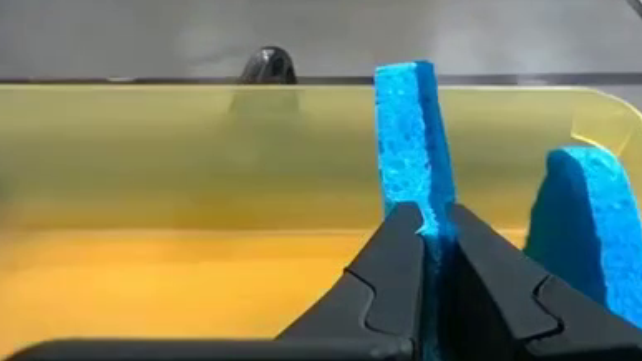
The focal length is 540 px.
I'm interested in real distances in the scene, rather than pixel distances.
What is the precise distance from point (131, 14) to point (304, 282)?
7.323ft

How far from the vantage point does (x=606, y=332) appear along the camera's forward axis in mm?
58

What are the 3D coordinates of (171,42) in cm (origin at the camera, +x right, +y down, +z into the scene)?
(-54.5, -51.4, 203.2)

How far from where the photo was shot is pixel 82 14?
2.20 meters

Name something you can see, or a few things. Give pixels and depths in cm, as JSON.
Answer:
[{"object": "blue sponge", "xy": [410, 136], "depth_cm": 12.9}]

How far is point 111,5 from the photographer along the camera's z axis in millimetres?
2241

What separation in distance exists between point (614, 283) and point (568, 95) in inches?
3.08

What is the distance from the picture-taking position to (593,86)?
1737 mm

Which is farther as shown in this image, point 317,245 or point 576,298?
point 317,245

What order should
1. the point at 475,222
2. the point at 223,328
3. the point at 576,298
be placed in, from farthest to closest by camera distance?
1. the point at 223,328
2. the point at 475,222
3. the point at 576,298

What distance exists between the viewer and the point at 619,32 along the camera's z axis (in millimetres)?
1997

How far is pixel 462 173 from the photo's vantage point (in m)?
0.20

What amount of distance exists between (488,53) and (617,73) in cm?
46.7

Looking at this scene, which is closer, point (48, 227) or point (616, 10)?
point (48, 227)

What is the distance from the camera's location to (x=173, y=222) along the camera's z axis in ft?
0.76

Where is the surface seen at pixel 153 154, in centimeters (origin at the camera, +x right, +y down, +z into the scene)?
(-6.2, -1.0, 21.2)

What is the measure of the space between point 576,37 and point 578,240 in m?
2.14

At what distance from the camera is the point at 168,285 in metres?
0.21
